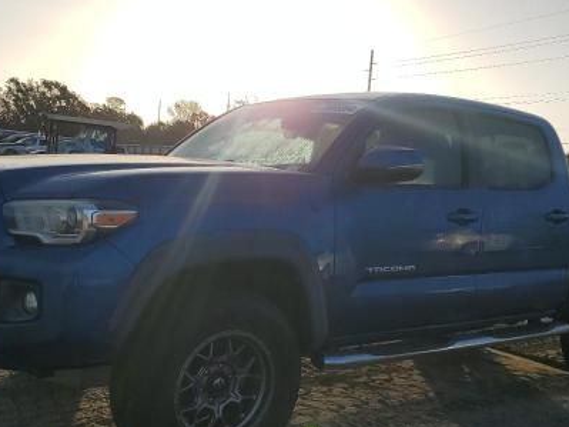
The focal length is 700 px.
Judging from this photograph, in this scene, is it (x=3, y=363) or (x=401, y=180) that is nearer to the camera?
(x=3, y=363)

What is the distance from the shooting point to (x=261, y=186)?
348 centimetres

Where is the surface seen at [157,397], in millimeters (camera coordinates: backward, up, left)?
(-3080, -817, 564)

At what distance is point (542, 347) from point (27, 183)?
5.19 meters

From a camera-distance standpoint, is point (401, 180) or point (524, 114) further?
point (524, 114)

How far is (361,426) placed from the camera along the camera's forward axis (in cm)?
420

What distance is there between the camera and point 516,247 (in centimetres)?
467

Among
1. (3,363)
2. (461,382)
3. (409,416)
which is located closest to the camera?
(3,363)

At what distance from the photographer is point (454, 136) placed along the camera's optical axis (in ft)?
14.9

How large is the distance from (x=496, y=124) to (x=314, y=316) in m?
2.19

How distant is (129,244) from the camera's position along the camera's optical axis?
9.87ft

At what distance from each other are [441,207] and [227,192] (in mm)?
1468

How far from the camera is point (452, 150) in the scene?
4478mm

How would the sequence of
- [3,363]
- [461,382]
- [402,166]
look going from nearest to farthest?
1. [3,363]
2. [402,166]
3. [461,382]

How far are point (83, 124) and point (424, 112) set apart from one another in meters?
21.4

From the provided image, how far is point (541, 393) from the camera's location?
5102 mm

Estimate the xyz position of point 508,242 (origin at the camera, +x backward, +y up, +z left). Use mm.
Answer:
(-4608, -189, -1481)

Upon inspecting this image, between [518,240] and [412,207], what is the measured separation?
108 cm

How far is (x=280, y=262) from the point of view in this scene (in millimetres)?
3448

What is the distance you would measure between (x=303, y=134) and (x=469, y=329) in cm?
170

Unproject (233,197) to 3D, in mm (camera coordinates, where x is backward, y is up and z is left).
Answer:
(-3359, 73, 244)

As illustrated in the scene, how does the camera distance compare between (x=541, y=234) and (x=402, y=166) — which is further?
(x=541, y=234)

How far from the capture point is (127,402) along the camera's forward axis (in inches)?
122
